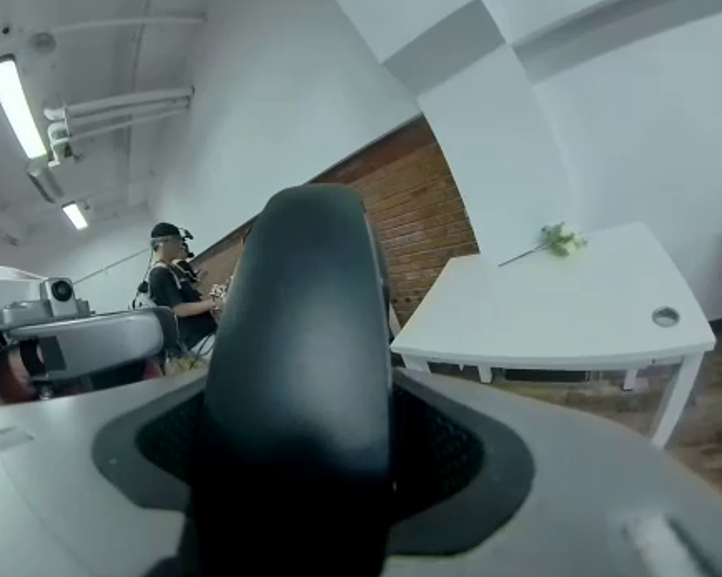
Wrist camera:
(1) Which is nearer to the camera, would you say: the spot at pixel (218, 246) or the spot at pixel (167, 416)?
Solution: The spot at pixel (167, 416)
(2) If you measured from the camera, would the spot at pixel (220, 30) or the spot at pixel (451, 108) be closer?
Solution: The spot at pixel (451, 108)
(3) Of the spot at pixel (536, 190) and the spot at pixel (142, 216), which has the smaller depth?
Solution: The spot at pixel (536, 190)
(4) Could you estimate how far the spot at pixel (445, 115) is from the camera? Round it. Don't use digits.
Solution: Seventy-two centimetres
